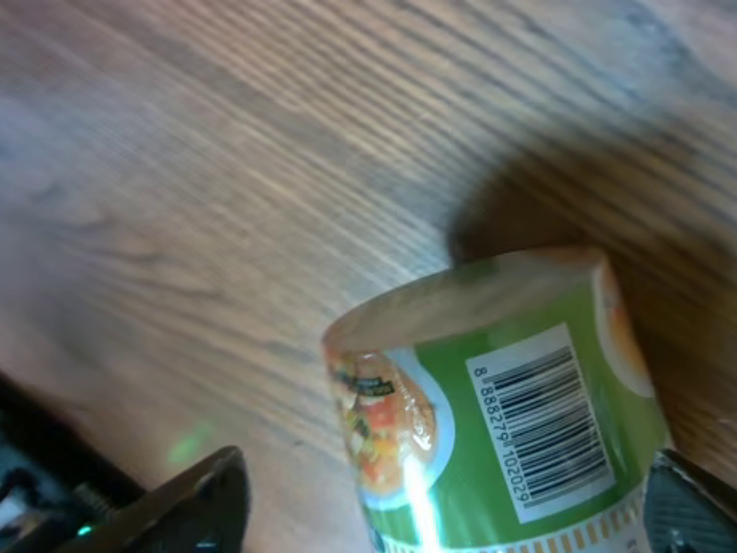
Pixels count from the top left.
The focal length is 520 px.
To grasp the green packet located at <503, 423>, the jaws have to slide right.
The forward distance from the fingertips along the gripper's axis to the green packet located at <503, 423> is 0.007 m.
